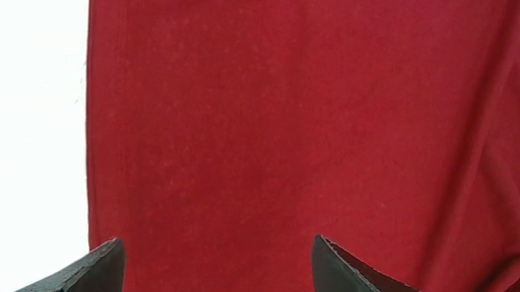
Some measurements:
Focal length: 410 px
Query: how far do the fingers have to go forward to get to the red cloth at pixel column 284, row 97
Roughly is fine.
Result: Around 20cm
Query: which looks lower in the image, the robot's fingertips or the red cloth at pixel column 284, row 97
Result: The robot's fingertips
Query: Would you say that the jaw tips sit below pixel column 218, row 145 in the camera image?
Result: Yes
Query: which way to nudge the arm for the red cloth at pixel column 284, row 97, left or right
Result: Right
